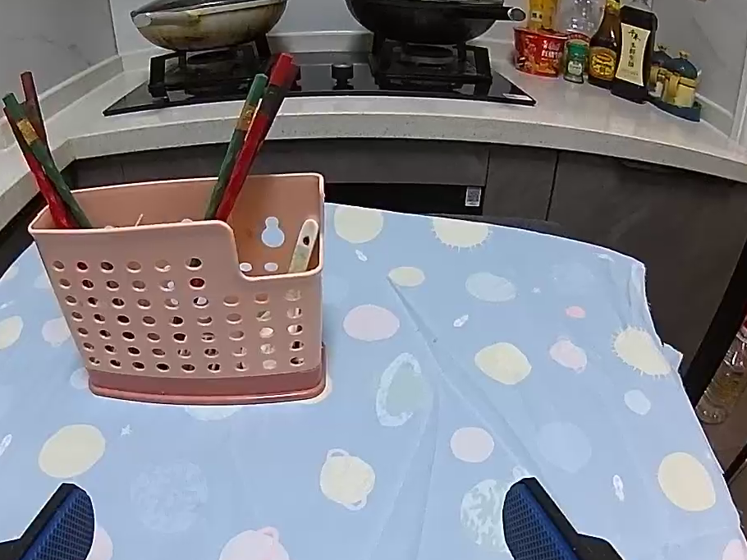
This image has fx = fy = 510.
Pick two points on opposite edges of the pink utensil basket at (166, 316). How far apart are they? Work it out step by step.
Actual span ≈ 16.0 cm
Edges: (175, 180), (181, 403)
Span in pixels = √((181 − 175)² + (403 − 180)²) = 223 px
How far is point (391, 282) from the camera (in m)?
0.464
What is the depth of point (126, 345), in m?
0.338
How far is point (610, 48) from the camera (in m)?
0.840
